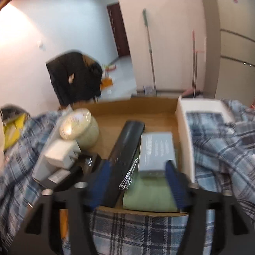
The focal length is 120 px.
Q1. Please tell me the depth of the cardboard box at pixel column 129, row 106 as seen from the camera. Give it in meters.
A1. 0.230 meters

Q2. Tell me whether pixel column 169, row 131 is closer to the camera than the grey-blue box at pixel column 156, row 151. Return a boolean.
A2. false

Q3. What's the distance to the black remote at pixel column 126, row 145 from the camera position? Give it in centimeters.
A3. 18.7 centimeters

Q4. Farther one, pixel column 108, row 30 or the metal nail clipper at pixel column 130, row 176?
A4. pixel column 108, row 30

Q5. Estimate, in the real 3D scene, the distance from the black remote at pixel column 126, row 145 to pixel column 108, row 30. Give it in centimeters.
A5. 415.6 centimeters

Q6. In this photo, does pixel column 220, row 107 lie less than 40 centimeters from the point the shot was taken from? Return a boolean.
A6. true

